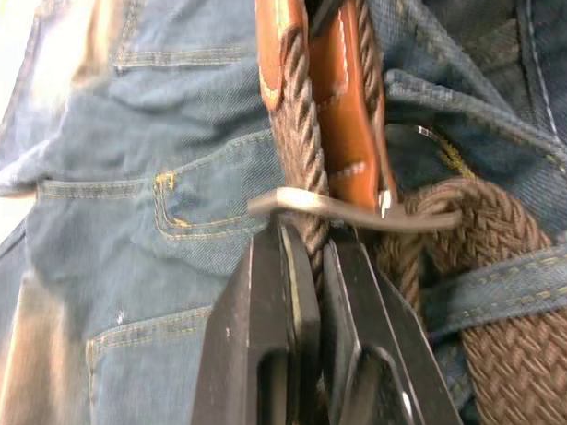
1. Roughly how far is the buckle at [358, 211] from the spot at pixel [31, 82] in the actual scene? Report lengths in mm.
385 millimeters
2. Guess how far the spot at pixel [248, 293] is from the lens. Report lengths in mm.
64 millimeters
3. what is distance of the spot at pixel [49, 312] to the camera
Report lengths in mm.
225 millimeters
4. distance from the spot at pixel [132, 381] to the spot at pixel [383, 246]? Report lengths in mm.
161 millimeters
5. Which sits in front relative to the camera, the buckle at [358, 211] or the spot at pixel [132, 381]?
the buckle at [358, 211]
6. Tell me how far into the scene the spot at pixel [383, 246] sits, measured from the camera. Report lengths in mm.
82 millimeters
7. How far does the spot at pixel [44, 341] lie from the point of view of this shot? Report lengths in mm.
224 millimeters
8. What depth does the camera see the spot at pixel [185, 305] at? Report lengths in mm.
172 millimeters
